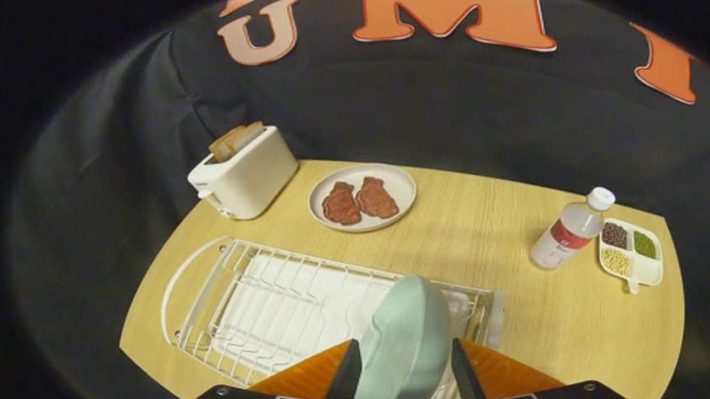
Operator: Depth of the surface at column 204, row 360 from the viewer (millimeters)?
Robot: The surface at column 204, row 360 sits about 349 mm away.
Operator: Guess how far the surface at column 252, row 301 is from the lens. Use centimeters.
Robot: Its depth is about 40 cm.
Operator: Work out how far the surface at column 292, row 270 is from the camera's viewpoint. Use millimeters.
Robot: About 424 mm from the camera.
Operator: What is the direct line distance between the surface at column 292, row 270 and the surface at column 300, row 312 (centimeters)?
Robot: I'd say 8 cm.
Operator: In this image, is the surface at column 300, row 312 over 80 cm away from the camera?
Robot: nope
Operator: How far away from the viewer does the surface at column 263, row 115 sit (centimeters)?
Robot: The surface at column 263, row 115 sits about 64 cm away.
